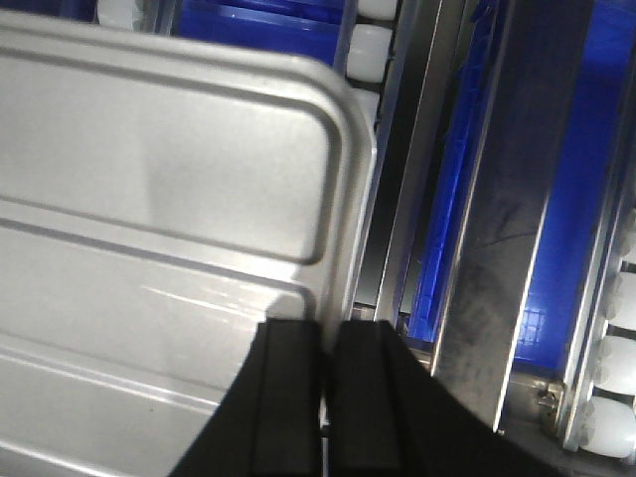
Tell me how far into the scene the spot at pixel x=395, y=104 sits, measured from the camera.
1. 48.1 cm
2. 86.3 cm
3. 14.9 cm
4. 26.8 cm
4
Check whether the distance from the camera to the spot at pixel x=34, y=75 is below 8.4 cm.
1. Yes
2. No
2
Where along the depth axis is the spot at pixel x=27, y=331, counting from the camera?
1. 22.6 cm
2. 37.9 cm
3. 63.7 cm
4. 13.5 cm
4
